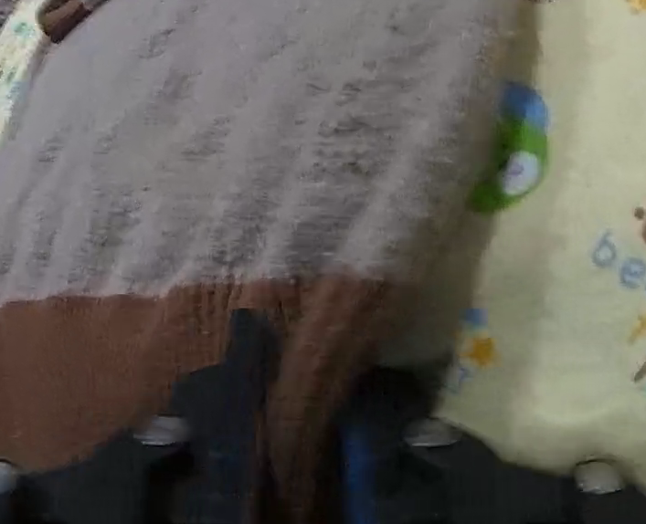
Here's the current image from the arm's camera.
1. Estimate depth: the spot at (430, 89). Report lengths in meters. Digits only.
0.101
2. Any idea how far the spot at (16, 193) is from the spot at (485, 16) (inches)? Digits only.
11.5
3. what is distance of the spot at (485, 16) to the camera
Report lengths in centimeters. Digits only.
9.9
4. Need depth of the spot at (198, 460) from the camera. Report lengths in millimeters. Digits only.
80
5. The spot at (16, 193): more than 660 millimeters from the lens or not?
no
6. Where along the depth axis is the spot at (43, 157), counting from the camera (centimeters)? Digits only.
29.3
